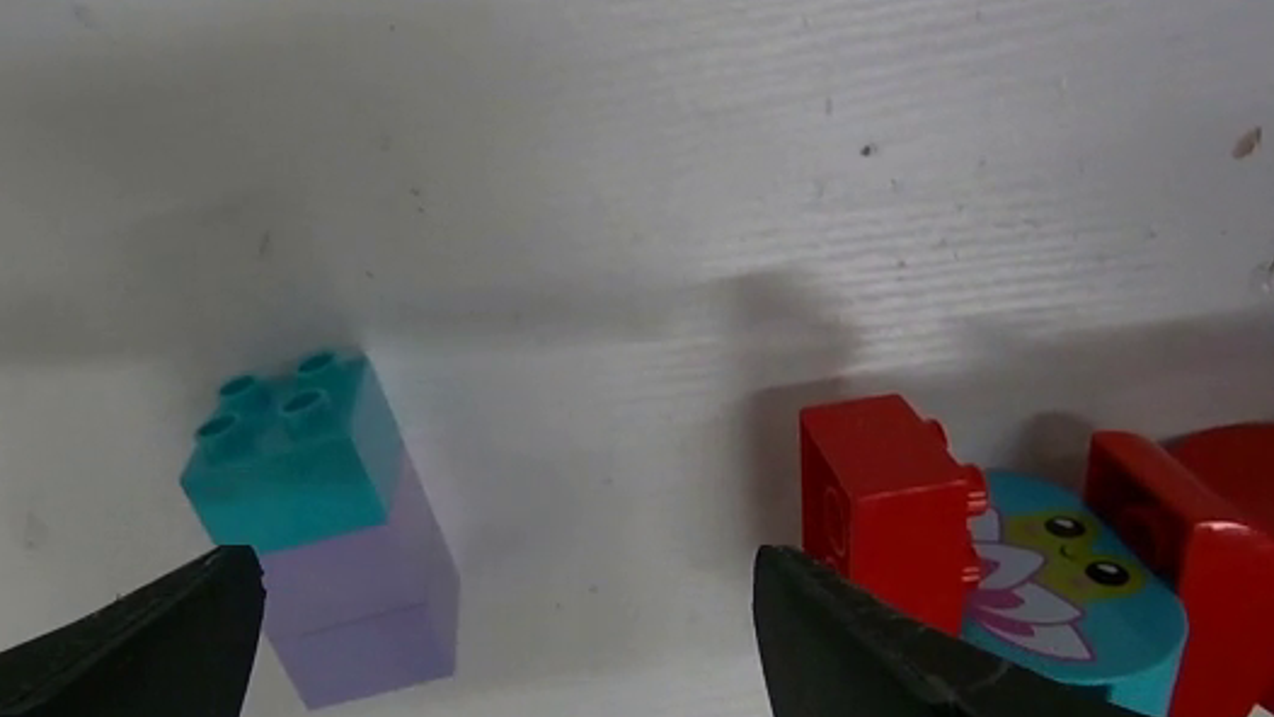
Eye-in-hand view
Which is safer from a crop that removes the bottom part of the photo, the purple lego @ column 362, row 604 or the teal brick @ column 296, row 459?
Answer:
the teal brick
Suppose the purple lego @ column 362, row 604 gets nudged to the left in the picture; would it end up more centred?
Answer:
no
